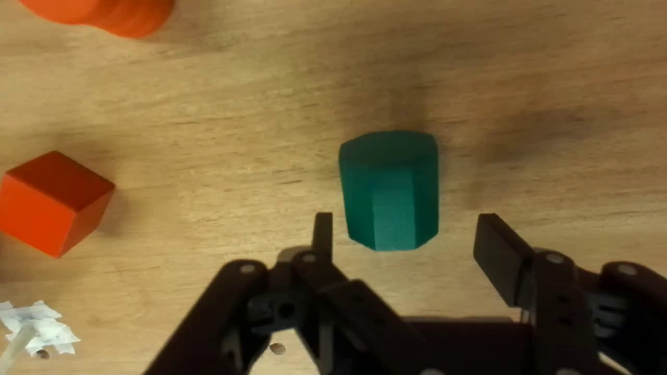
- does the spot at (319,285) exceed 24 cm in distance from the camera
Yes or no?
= no
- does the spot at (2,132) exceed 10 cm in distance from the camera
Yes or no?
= yes
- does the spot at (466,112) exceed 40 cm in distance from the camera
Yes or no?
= no
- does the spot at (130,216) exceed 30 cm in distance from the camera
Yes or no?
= no
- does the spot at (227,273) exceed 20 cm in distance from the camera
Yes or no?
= no
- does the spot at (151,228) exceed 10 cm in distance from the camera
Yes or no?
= yes
